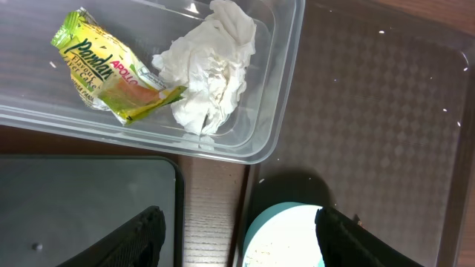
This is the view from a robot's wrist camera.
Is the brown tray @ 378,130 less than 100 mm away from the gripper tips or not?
no
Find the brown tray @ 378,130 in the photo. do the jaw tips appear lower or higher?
lower
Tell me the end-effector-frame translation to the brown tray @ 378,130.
173 mm right, then 54 mm down, then 198 mm forward
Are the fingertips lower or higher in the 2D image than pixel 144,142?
lower
